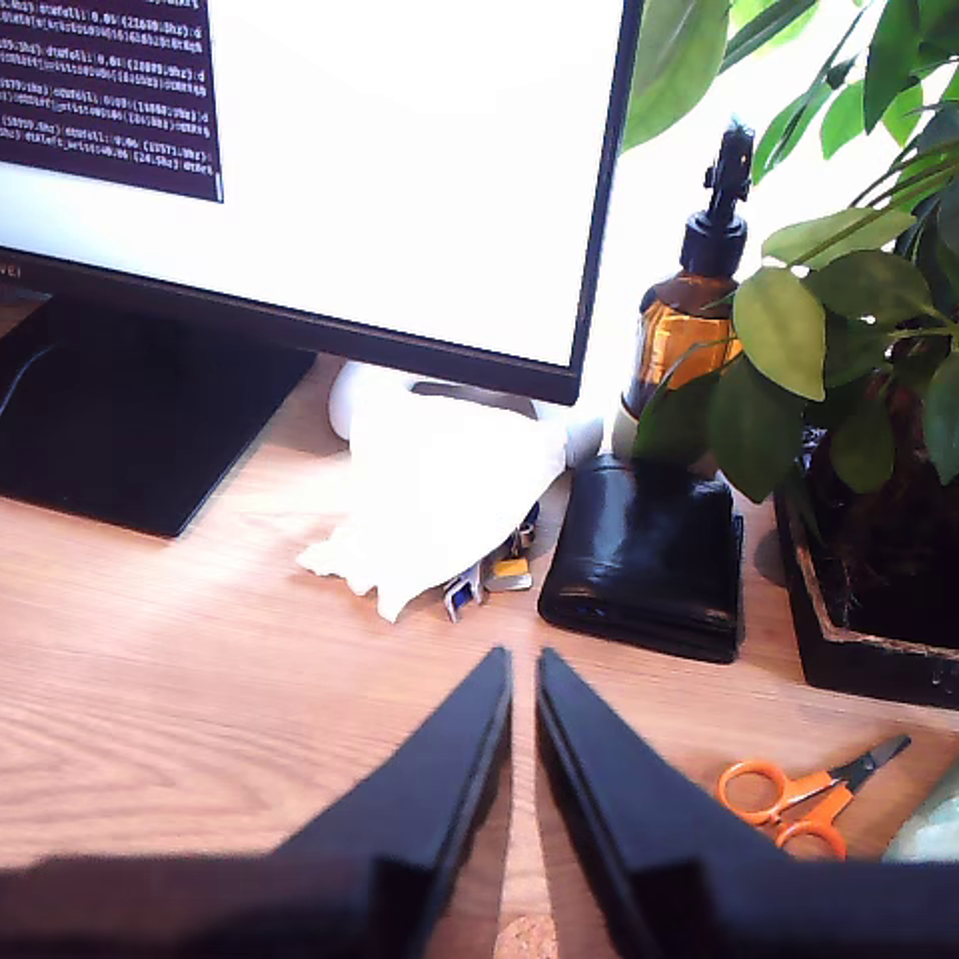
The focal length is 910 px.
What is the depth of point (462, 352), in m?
0.387
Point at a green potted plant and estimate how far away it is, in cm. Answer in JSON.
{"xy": [938, 368], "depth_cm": 30.1}
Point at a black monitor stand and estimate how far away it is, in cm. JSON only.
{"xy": [120, 430], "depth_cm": 51.5}
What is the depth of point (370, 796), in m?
0.089
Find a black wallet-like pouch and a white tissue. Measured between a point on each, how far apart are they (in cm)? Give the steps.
Black wallet-like pouch: at (644, 574), depth: about 43.1 cm
White tissue: at (448, 470), depth: about 44.7 cm
Difference in the image plane: about 10.6 cm
Depth difference = 44.7 - 43.1 = 1.6 cm
Distance = sqrt(difference in the image plane^2 + depth difference^2) = sqrt(10.6^2 + 1.6^2) = 10.7 cm
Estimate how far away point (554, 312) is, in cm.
36.7
